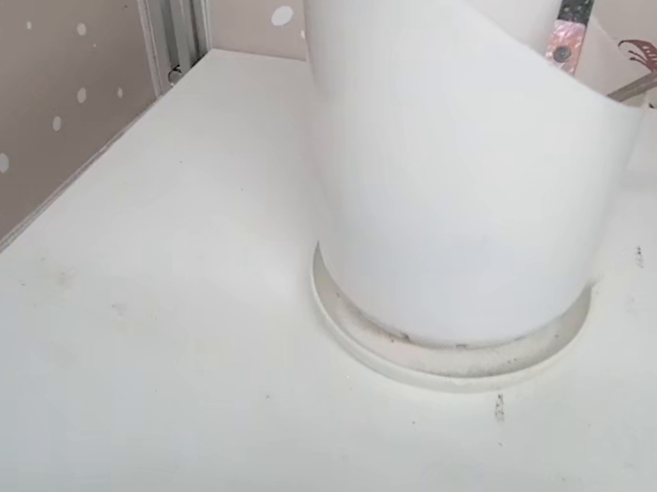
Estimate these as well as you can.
Distance, the surface at (224, 295) to the surface at (82, 286)?
A) 3.3 cm
B) 6.5 cm
C) 1.6 cm
D) 13.1 cm
Answer: B)
Distance, the surface at (399, 301) to the surface at (378, 172)?
A) 8.1 cm
B) 5.0 cm
Answer: B)
Distance, the surface at (395, 304) to the surface at (200, 122)?
A) 14.3 cm
B) 36.6 cm
C) 22.9 cm
D) 58.7 cm
Answer: C)
Camera-to-surface at (82, 286) range?
A) 15.4 cm
B) 30.0 cm
C) 58.7 cm
Answer: B)
Which has more distance from the camera: the surface at (200, 122) or the surface at (378, 172)?
A) the surface at (200, 122)
B) the surface at (378, 172)
Answer: A)
